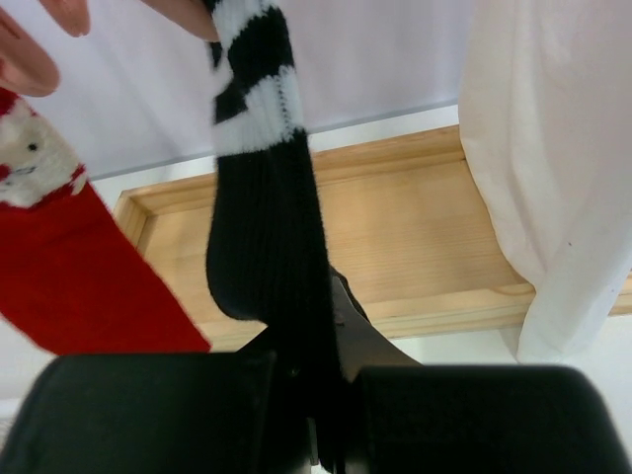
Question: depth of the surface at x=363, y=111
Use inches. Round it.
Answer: Roughly 24 in

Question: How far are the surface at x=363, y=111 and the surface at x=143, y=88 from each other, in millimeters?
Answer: Roughly 335 mm

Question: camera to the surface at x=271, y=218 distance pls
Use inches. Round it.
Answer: Roughly 4 in

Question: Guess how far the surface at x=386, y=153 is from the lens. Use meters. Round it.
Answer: Roughly 0.48 m

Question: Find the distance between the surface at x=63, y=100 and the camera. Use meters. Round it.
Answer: Roughly 0.58 m

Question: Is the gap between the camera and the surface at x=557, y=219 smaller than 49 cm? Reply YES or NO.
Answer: YES

